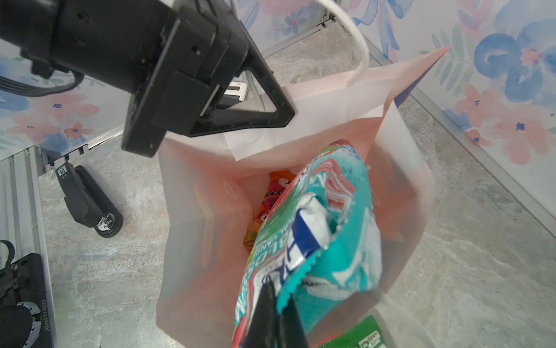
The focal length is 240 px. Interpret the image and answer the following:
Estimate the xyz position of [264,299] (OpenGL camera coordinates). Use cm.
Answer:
(-0.5, -3.9, -8.2)

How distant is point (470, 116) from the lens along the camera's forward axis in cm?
42.5

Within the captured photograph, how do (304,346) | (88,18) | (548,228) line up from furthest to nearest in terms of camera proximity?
(548,228)
(88,18)
(304,346)

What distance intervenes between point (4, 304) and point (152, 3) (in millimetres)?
520

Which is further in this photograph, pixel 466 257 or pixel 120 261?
pixel 120 261

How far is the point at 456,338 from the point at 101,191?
591 mm

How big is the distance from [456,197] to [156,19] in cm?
46.3

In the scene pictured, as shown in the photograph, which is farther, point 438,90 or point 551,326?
point 438,90

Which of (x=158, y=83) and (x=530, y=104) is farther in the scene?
(x=530, y=104)

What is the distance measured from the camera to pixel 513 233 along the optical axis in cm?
37.0

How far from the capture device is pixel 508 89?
0.357m

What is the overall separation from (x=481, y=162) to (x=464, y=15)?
0.751 ft

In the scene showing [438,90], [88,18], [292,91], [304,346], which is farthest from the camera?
[438,90]

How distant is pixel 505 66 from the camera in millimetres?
346

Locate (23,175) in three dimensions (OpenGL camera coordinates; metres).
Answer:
(-0.491, -0.002, -0.459)

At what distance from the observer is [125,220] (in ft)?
1.365

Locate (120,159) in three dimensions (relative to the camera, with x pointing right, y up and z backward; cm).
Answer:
(-30.4, 2.8, -45.8)

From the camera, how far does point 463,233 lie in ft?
1.229

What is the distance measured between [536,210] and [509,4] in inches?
11.51

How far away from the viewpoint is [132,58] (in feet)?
0.332

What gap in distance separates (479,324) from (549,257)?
0.476ft

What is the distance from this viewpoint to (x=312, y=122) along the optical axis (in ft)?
0.623

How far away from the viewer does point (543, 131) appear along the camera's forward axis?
1.139 feet
